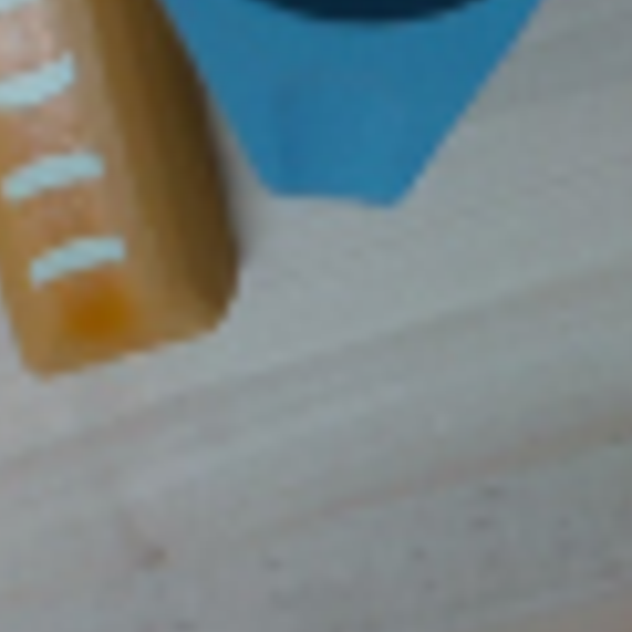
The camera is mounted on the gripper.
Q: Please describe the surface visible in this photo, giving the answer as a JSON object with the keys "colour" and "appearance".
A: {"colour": "pale grey", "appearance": "wood-grained"}
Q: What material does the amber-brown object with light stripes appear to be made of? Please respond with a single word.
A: Plastic
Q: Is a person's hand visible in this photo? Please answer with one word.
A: No
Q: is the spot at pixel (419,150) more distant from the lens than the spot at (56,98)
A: no
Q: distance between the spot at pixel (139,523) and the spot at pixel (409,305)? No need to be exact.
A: 0.08 m
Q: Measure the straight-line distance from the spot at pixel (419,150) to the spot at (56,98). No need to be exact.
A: 0.09 m
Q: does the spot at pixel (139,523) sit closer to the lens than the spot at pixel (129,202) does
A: no
